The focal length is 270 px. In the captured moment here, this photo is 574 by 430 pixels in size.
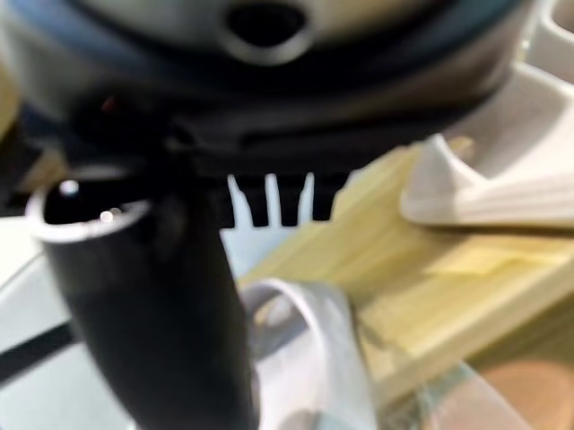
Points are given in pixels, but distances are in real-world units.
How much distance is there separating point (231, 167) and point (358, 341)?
0.135m

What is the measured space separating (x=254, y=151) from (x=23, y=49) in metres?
0.040

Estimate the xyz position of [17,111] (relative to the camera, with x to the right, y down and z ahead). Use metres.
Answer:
(-0.198, -0.082, 0.197)

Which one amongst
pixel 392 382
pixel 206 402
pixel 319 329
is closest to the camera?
pixel 206 402

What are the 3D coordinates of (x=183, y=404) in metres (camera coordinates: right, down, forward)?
(-0.027, 0.047, 0.070)

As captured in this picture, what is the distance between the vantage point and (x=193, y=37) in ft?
0.135

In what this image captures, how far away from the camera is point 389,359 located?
0.133 metres

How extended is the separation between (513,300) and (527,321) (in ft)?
0.036

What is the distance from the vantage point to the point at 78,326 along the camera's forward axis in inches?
2.27

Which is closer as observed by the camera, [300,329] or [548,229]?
[548,229]

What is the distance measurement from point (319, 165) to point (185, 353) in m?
0.056

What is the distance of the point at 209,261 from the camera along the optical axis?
0.065 metres

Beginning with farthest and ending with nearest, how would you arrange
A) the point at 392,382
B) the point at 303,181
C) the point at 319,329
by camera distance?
the point at 319,329, the point at 392,382, the point at 303,181

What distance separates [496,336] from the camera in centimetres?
11.4

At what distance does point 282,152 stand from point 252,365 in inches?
2.76

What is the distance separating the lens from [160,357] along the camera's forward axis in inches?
2.45

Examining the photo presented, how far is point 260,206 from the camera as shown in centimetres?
11.6

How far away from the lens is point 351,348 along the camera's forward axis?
0.150 meters

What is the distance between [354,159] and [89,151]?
2.23 inches

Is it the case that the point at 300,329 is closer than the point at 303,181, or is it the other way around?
the point at 303,181

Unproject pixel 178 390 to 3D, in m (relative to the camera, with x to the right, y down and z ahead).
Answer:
(-0.027, 0.042, 0.068)

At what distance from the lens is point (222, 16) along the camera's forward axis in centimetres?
4.1
